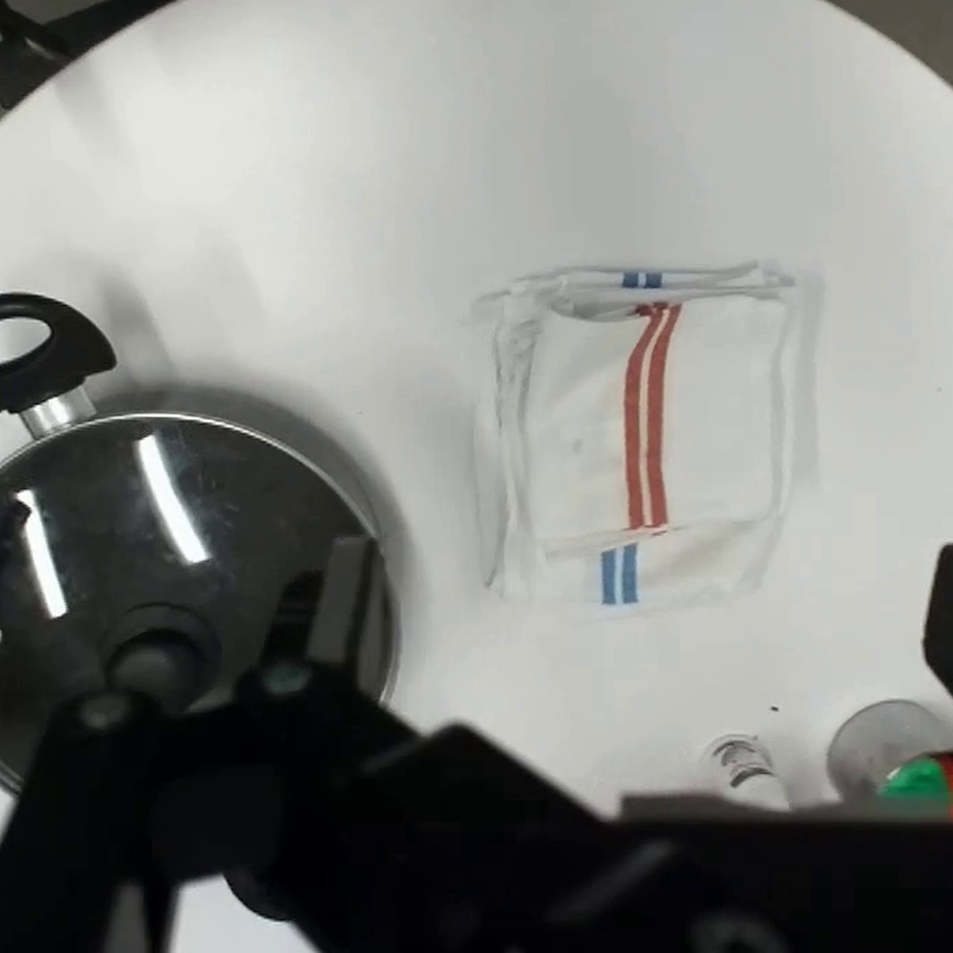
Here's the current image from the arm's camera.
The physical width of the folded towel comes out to 19.3 centimeters.
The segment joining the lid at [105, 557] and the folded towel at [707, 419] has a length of 34.7 centimeters.
